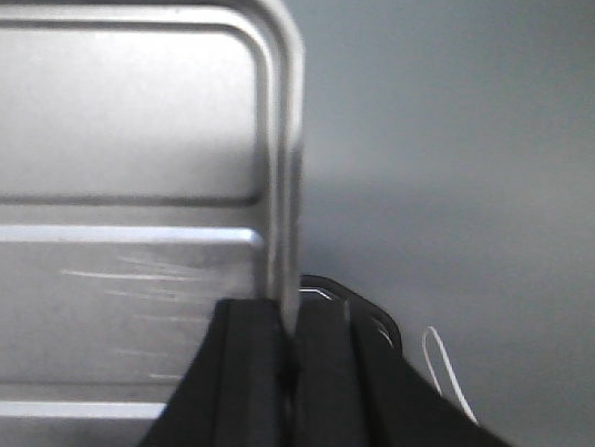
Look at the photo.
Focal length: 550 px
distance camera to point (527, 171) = 92.9 cm
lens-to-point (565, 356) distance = 101.0 cm
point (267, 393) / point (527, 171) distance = 93.5 cm
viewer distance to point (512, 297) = 94.3 cm
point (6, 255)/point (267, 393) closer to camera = point (267, 393)
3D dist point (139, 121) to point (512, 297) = 92.7 cm
